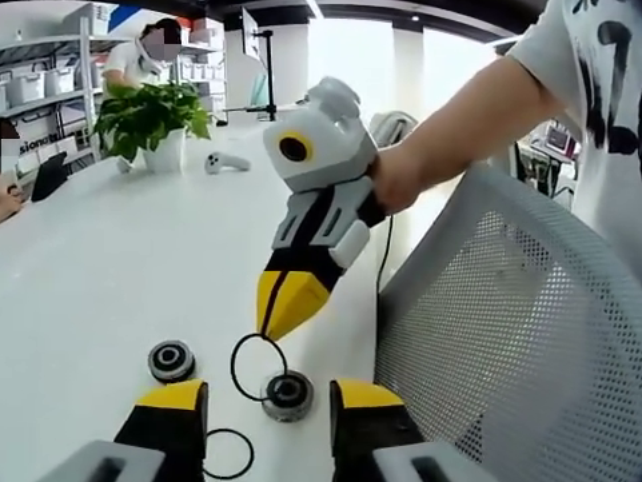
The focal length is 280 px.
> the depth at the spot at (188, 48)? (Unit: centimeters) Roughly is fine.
286 centimeters
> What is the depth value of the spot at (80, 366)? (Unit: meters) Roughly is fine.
0.19 meters
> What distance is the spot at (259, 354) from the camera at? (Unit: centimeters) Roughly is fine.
24 centimeters
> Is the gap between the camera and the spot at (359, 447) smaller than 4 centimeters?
no
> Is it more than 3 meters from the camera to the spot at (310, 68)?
yes
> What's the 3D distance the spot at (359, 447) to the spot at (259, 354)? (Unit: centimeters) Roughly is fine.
19 centimeters
